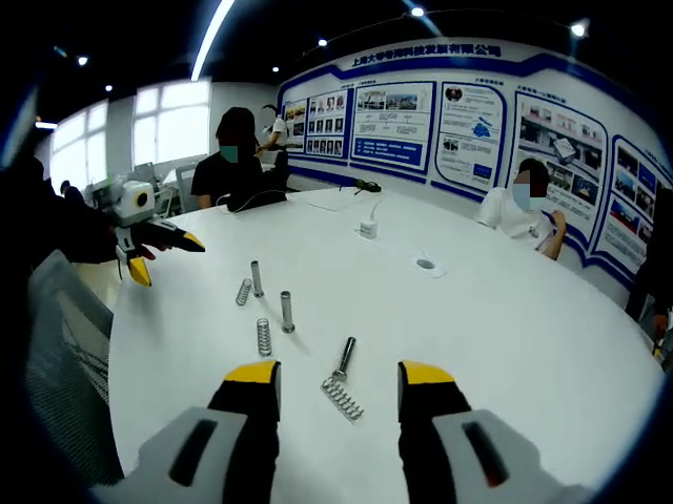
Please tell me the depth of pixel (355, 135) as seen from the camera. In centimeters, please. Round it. About 264 cm.
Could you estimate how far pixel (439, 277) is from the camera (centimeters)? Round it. I'd estimate 41 cm.
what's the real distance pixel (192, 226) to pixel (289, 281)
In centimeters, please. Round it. Somewhere around 43 cm.
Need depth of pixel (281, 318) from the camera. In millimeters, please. Roughly 285 mm from the viewpoint.
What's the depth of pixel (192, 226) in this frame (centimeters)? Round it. Around 56 cm.
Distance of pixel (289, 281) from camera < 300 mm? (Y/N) N.
